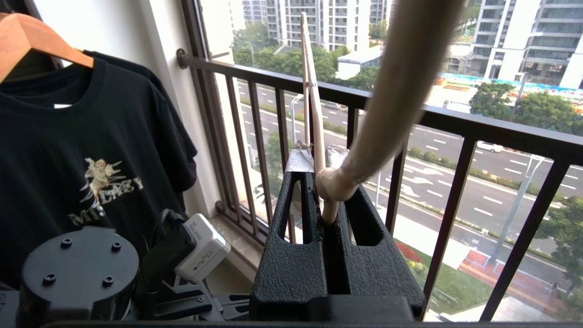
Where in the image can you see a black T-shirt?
(91, 160)

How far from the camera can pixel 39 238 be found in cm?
47.9
